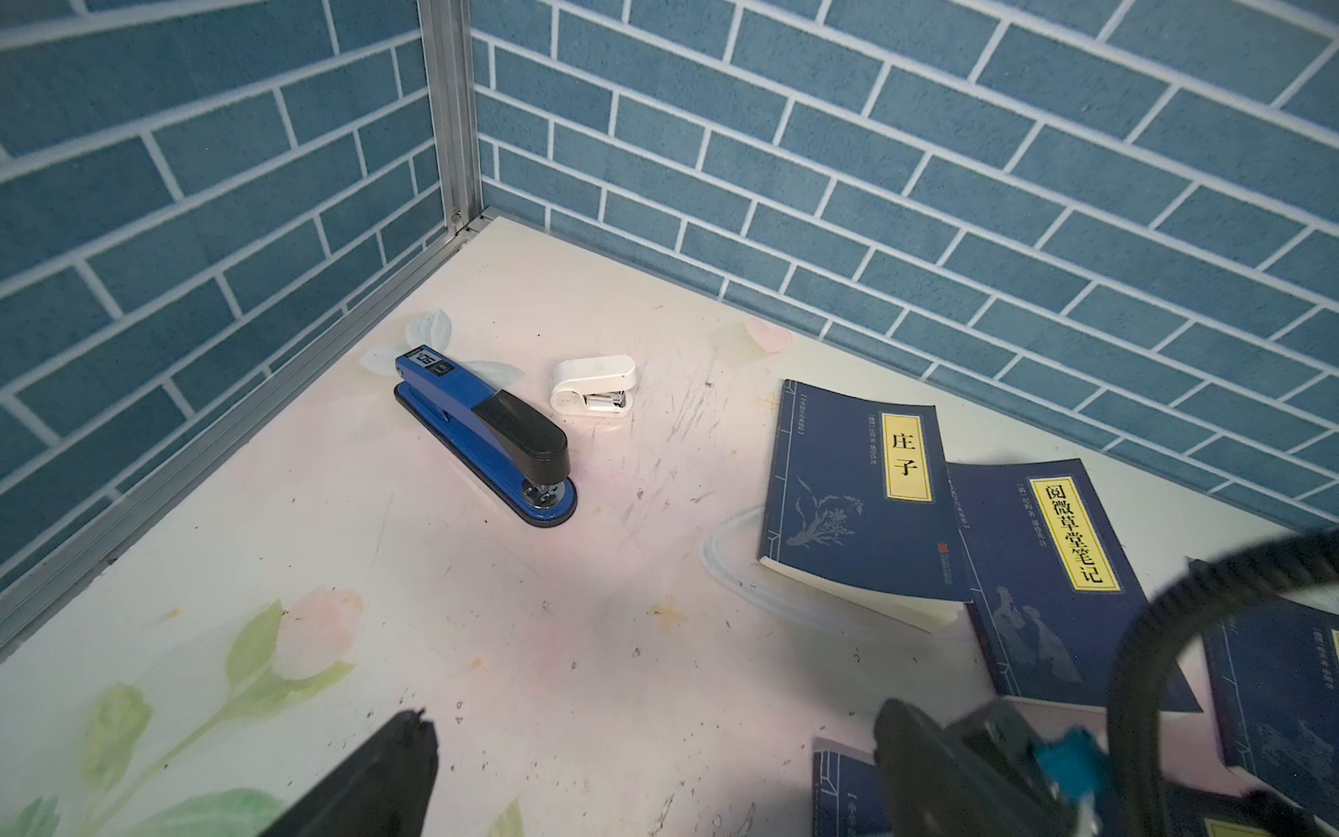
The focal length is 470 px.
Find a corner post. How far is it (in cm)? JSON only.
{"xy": [450, 109], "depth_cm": 45.7}
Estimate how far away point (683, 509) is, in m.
0.34
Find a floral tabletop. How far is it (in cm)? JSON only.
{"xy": [506, 651], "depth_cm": 25.9}
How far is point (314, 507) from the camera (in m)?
0.28
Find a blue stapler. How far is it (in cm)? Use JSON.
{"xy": [484, 435], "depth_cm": 29.5}
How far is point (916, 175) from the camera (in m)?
0.41
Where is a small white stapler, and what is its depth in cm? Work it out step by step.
Location: (592, 383)
Opposite edges: (553, 385), (636, 385)
Apparent size = 636 - 553 = 83 px
True size ≈ 6.1 cm
Distance = focal length · true size / apparent size = 470 · 6.1 / 83 = 34.5 cm
